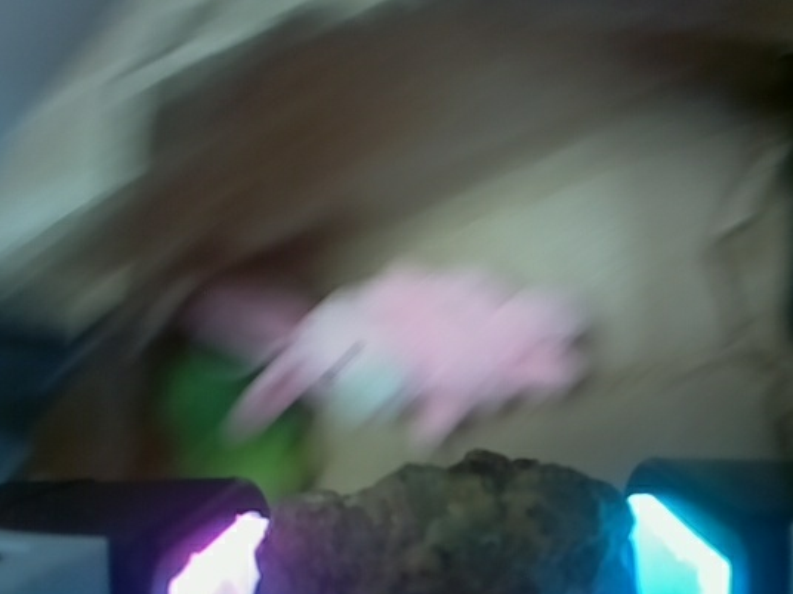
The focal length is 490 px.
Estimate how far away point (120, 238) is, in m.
0.09
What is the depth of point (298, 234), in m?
0.16
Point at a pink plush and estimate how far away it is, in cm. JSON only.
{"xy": [451, 345], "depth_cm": 13.4}
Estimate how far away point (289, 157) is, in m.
0.13
